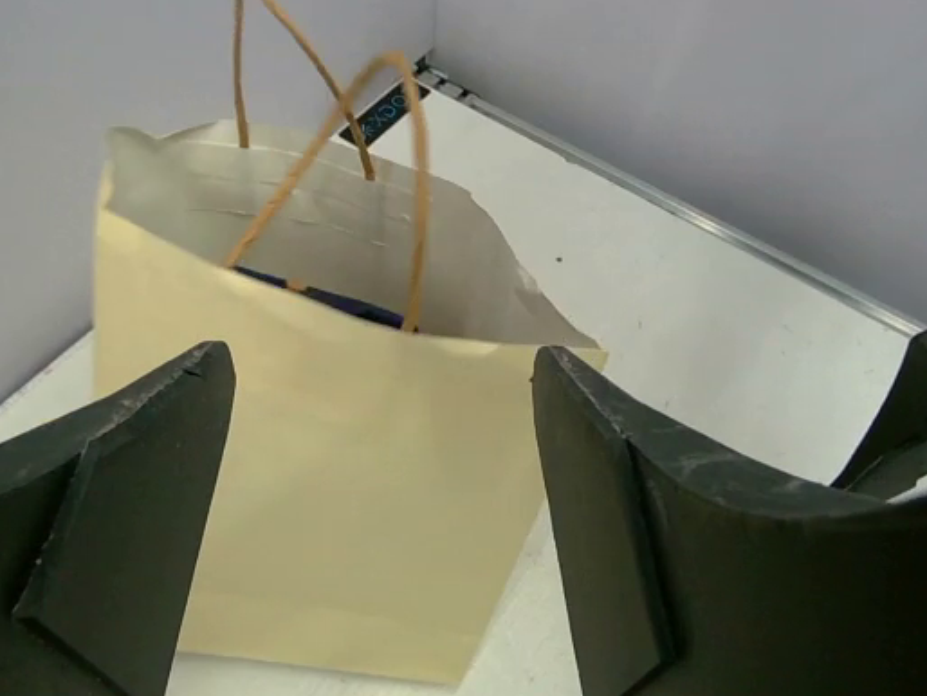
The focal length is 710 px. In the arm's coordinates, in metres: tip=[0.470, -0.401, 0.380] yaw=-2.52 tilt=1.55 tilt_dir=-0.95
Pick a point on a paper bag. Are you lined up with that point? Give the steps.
Paper bag: at (379, 491)
Where the gripper would land if it went straight down: (382, 649)
Gap right in the picture ≈ -0.002 m
Gap up in the picture ≈ 0.040 m
Picture right, in the arm's axes = (cos(yaw), sin(yaw)) = (cos(-2.52), sin(-2.52)) = (-0.813, -0.582)
Picture up, in the arm's axes = (-sin(yaw), cos(yaw)) = (0.582, -0.813)
Move = gap right × picture right + gap up × picture up = -0.002 × (-0.813, -0.582) + 0.040 × (0.582, -0.813) = (0.025, -0.031) m
Target = tip + move = (0.470, -0.401) + (0.025, -0.031) = (0.495, -0.432) m
Length of the move = √(0.025² + (-0.031)²) = 0.040 m
Lined up (within 0.02 m)? 0.040 ≥ 0.02, so no
